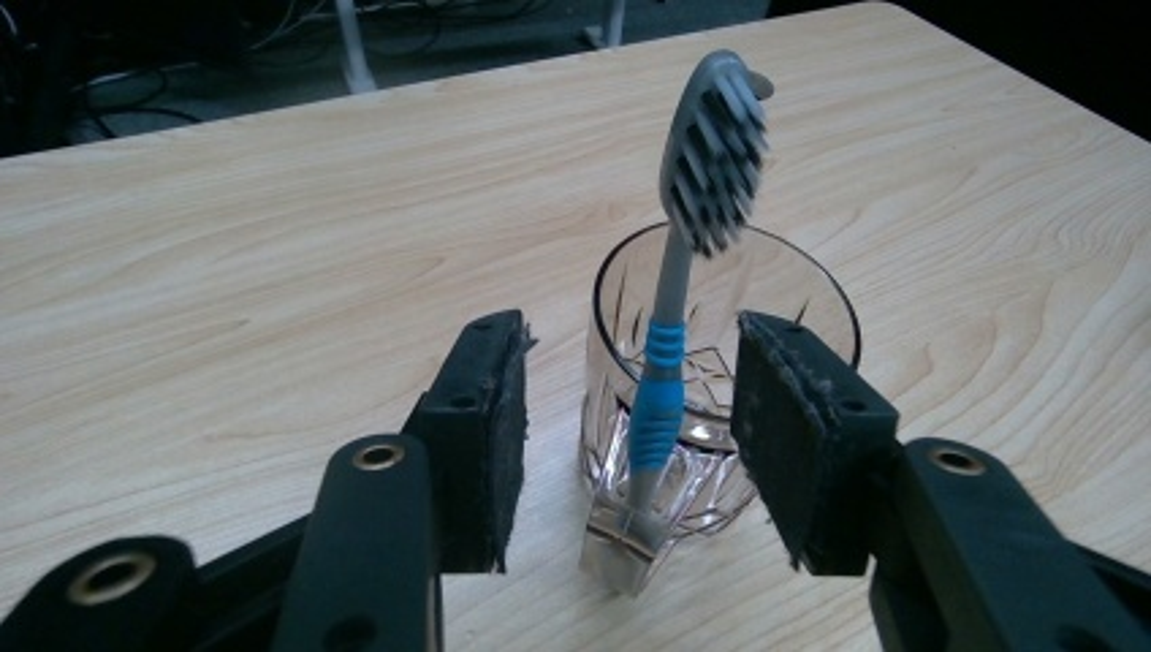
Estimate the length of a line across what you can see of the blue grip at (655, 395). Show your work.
True span: about 1.1 cm
Edge pixels: (638, 392), (683, 401)
Span in pixels = sqrt((683 - 638)^2 + (401 - 392)^2) = 46 px
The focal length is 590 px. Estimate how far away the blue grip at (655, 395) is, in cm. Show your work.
Depth = focal length * true span / span in pixels = 590 * 1.1 / 46 = 14.1 cm
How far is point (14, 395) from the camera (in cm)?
24.4
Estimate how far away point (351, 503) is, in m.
0.060
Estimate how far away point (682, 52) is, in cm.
48.0
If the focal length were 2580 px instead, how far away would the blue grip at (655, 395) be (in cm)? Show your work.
Depth = focal length * true span / span in pixels = 2580 * 1.1 / 46 = 61.7 cm
